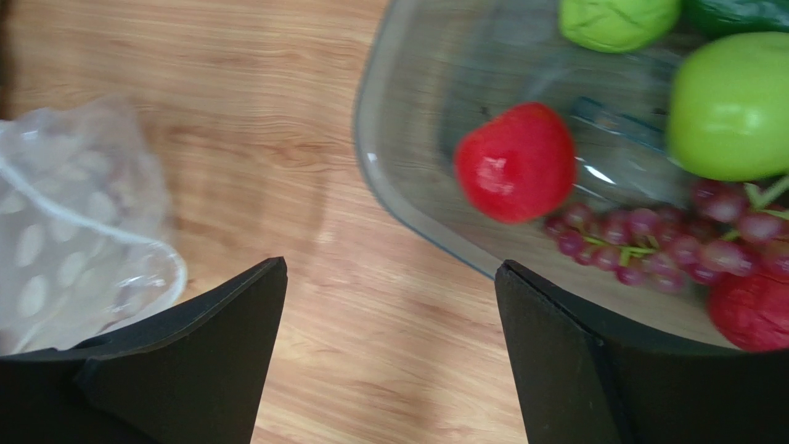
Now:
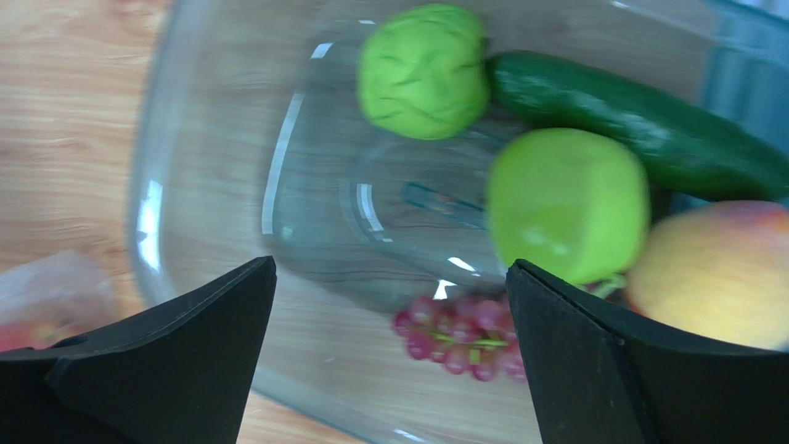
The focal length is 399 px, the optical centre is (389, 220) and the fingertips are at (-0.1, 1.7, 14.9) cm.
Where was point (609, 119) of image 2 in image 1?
out of view
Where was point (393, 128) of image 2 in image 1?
[585, 38]
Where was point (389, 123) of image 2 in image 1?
[583, 32]
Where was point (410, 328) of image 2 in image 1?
[562, 230]
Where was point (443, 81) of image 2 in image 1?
out of view
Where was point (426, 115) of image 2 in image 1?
[627, 19]
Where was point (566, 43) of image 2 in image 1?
out of view
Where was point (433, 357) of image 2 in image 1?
[579, 258]
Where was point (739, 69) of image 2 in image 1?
out of view
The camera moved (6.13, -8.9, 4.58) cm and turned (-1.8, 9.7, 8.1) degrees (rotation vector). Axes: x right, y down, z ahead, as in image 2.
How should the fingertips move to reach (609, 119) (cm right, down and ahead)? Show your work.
Match in image 1: out of view, so can't triangulate
Depth ≈ 19.7 cm
Right of the camera ≈ 11.0 cm
Down from the camera ≈ -5.1 cm
From the fingertips = (right, down, depth) - fingertips = (11.0, -5.1, 19.7) - (-0.1, 1.7, 14.9) = (11.1, -6.8, 4.8) cm
Is that point where the fingertips would close? no
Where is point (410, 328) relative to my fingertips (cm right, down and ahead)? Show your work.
Match in image 1: (562, 230)
Lens distortion: small
With the camera's turn undone = (562, 230) rotated by (1.8, -9.7, -8.1) degrees = (486, 199)
Disparity in y = 199 - 328 = -129 px
Pixels from centre = 199 - 220 = -21 px
Depth = (focal length * move down - pixels from centre * move ahead) / disparity = (399 * (-8.9) - (-21) * 4.58) / (-129) = (-3551.1 - (-96.18)) / (-129) = -3454.92 / (-129) = 26.8 cm
Right of the camera = (x - centre x) * depth / focal length = (410 - 389) * 26.8 / 399 = 1.4 cm
Down from the camera = (y - centre y) * depth / focal length = (328 - 220) * 26.8 / 399 = 7.3 cm
From the fingertips = (right, down, depth) - fingertips = (1.4, 7.3, 26.8) - (-0.1, 1.7, 14.9) = (1.5, 5.6, 11.9) cm
Is that point where the fingertips would close? no
